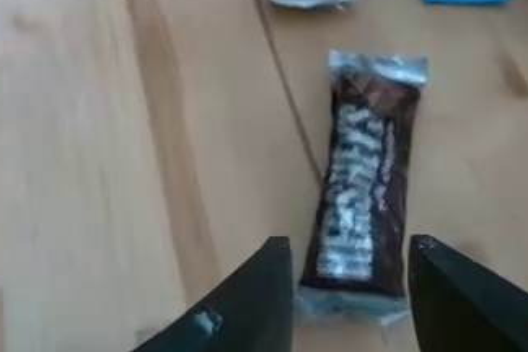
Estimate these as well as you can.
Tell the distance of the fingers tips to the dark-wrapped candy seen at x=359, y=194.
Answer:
~3.7 centimeters
